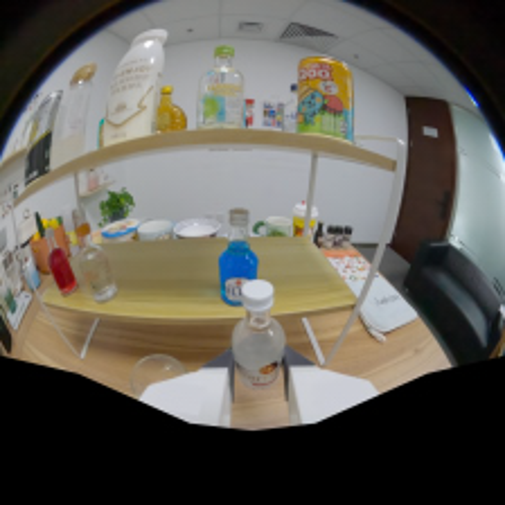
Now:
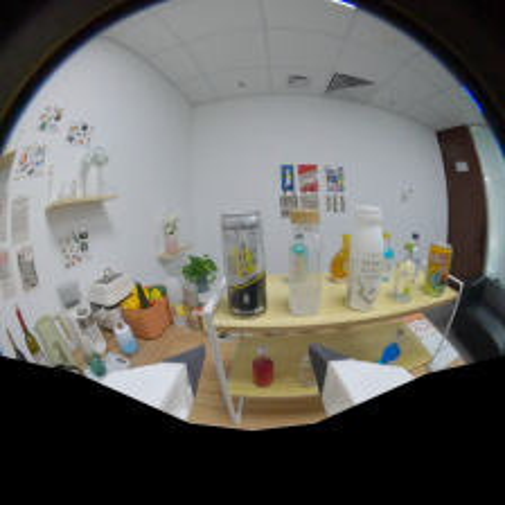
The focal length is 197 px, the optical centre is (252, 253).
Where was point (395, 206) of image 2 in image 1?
hidden
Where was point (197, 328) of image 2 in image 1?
hidden
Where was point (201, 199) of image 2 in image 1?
hidden
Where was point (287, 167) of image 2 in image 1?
hidden
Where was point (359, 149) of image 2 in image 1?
hidden
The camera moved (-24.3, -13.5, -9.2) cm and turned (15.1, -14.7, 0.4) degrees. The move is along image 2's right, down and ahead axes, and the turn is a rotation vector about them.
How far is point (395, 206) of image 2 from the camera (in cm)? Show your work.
In image 1: hidden, so can't triangulate
Depth by eye ≈ 182.5 cm
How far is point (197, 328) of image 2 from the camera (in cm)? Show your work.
In image 1: hidden, so can't triangulate
Depth by eye ≈ 76.0 cm
